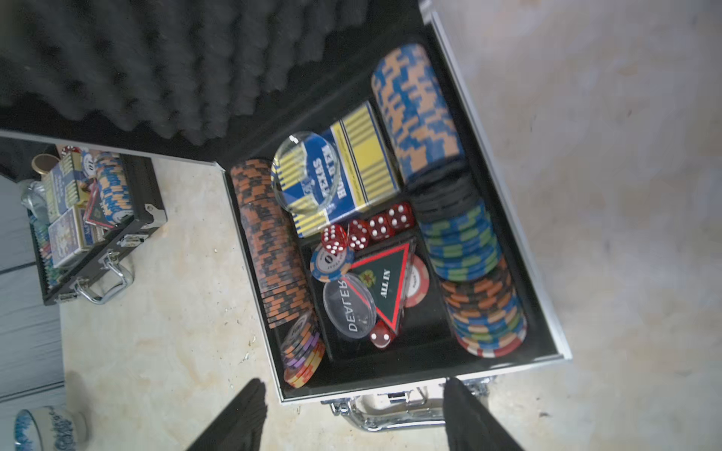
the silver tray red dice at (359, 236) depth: 18.9 cm.
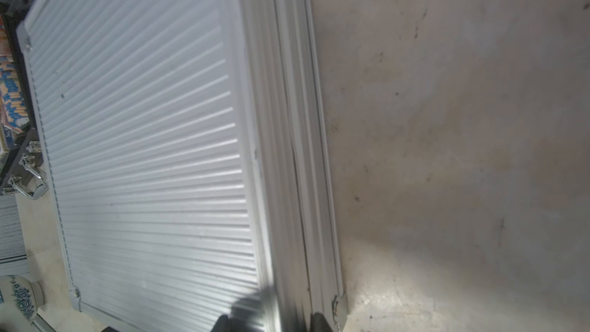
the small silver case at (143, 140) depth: 10.3 cm.
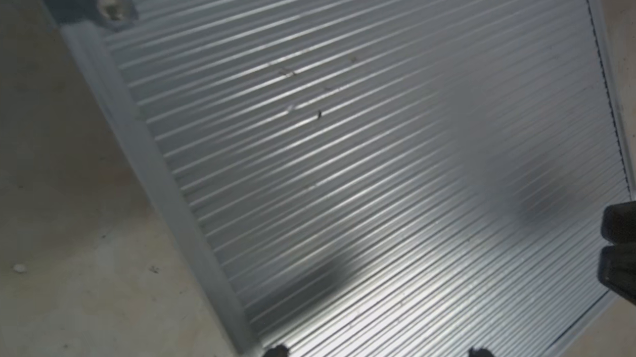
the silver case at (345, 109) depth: 11.1 cm.
